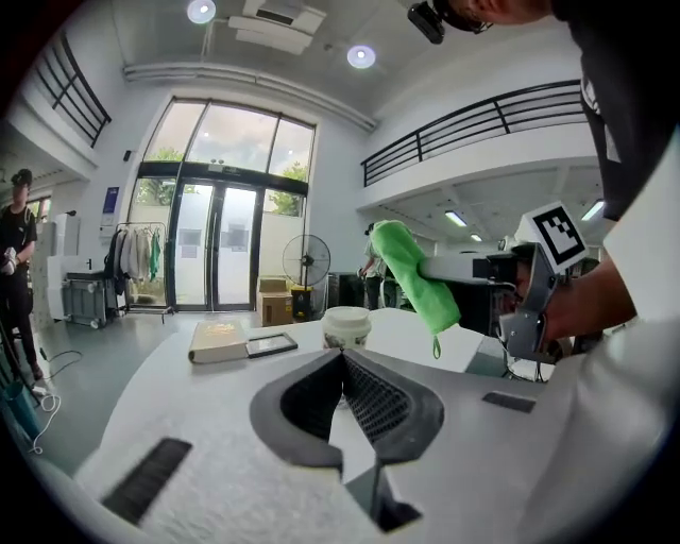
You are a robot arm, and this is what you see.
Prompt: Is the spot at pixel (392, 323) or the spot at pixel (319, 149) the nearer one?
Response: the spot at pixel (392, 323)

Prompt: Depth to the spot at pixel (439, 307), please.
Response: 16 cm

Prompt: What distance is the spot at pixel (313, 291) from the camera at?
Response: 300 cm

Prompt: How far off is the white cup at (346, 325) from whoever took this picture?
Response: 24 cm

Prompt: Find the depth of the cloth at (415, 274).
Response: 18 cm

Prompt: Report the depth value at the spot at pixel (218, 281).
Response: 249 cm

